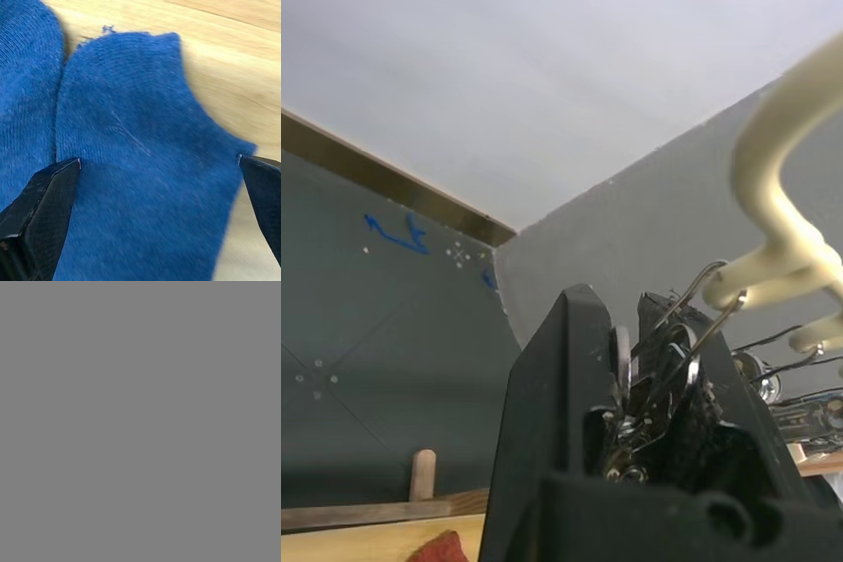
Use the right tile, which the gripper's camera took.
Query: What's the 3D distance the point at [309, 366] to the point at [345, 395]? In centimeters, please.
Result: 7.9
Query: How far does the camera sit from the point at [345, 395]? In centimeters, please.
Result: 84.2
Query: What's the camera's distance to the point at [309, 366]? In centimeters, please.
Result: 81.5
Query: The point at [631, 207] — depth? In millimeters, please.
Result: 1012
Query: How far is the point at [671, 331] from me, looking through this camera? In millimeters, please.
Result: 78
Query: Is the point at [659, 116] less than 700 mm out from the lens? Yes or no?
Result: No
